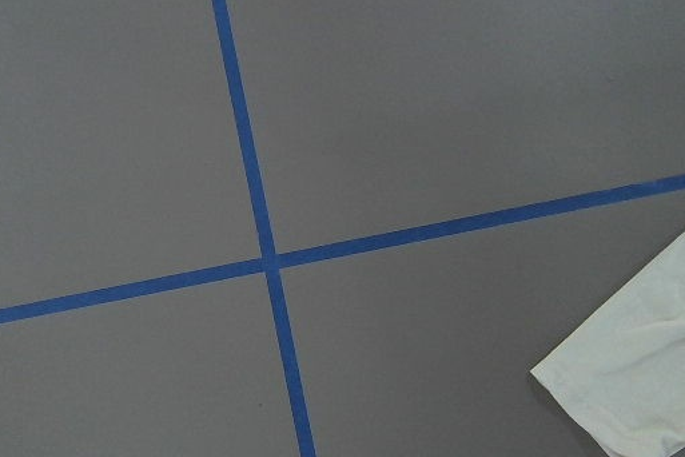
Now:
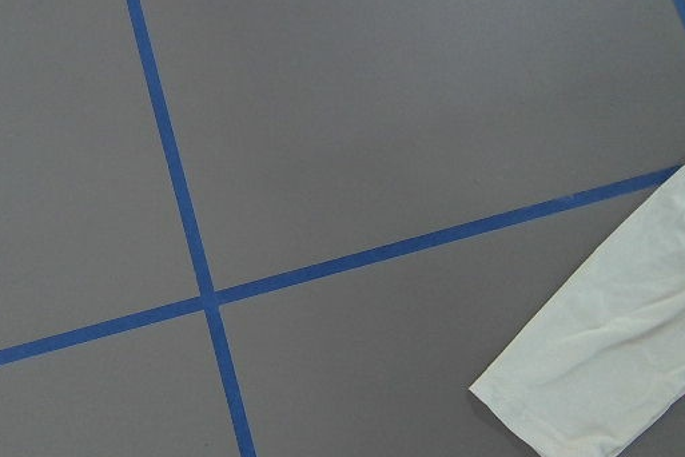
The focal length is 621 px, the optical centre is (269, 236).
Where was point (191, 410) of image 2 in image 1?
[246, 371]
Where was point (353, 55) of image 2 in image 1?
[434, 20]
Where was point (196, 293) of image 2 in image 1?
[258, 254]
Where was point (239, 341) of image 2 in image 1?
[298, 306]
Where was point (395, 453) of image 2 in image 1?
[449, 430]
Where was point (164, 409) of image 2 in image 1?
[220, 367]
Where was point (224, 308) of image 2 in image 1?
[285, 271]
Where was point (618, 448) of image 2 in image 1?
[681, 443]
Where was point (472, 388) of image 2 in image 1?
[533, 371]
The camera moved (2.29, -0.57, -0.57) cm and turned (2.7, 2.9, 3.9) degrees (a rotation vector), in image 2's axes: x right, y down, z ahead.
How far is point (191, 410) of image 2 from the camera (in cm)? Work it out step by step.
In image 1: (246, 371)
Lens distortion: small
Corrected for the turn = (246, 371) rotated by (-2.7, -2.9, -3.9) degrees = (224, 405)
Parallax in x = 224 - 191 = 33 px
Pixels from centre = 224 - 269 = -45 px
Depth = (focal length * move right - pixels from centre * move ahead) / parallax = (621 * 2.29 - (-45) * (-0.57)) / 33 = (1422.09 - 25.65) / 33 = 1396.44 / 33 = 42.3 cm
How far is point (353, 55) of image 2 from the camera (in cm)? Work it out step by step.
In image 1: (434, 20)
Lens distortion: small
Corrected for the turn = (434, 20) rotated by (-2.7, -2.9, -3.9) degrees = (385, 45)
Parallax in x = 385 - 353 = 32 px
Pixels from centre = 385 - 269 = 116 px
Depth = (focal length * move right - pixels from centre * move ahead) / parallax = (621 * 2.29 - 116 * (-0.57)) / 32 = (1422.09 - (-66.12)) / 32 = 1488.21 / 32 = 46.5 cm
